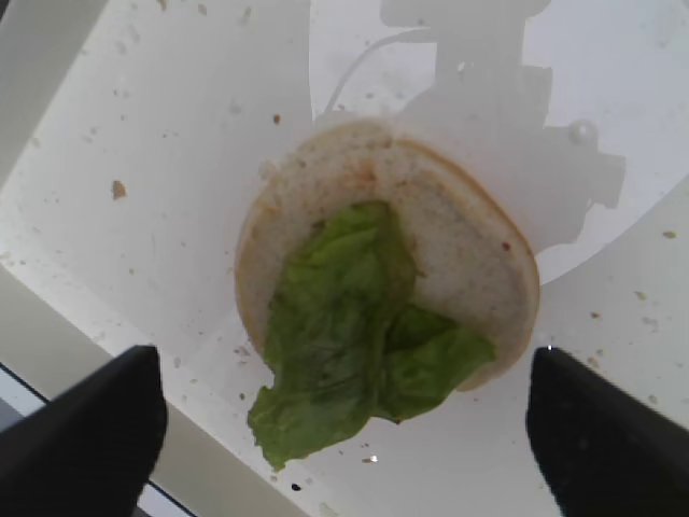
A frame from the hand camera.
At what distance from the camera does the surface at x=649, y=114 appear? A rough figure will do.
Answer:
0.13 m
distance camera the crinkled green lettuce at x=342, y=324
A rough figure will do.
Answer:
0.14 m
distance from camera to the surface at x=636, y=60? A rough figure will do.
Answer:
0.13 m
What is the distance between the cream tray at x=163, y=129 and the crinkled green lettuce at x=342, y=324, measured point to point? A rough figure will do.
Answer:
0.08 m
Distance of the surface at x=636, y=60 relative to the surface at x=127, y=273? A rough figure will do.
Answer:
0.17 m
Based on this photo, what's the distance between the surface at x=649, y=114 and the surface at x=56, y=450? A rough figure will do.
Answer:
0.14 m
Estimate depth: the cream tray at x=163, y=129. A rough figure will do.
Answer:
0.16 m
